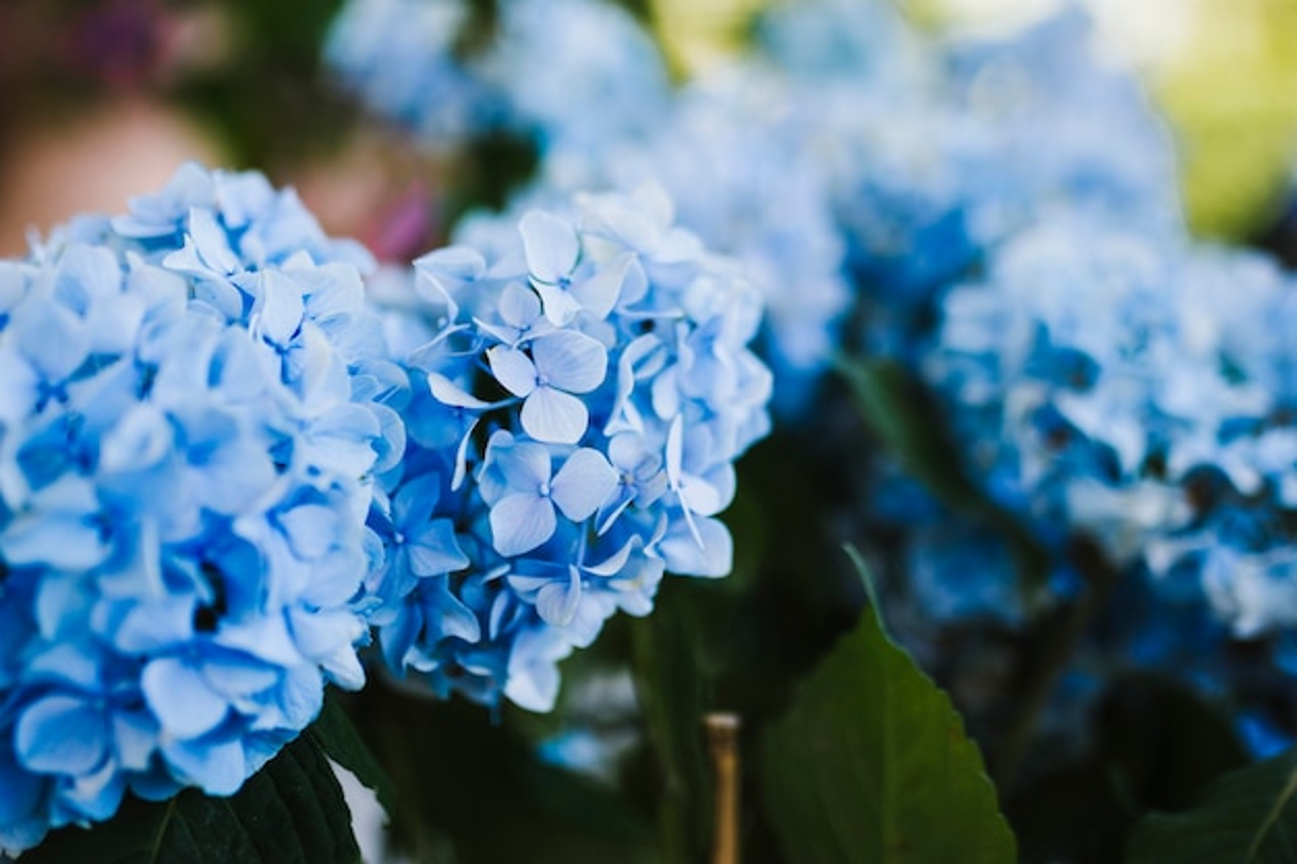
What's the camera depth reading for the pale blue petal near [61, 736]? Its depth is about 45.8 cm.
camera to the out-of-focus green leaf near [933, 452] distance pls That's 71.9 cm.
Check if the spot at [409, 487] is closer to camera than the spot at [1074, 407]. yes
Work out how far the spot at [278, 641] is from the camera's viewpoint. Around 46.4 cm.
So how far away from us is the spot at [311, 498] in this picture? 47.5 cm.
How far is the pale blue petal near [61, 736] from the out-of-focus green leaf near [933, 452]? Around 35.7 cm.
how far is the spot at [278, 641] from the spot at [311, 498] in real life Looks like 3.5 cm.
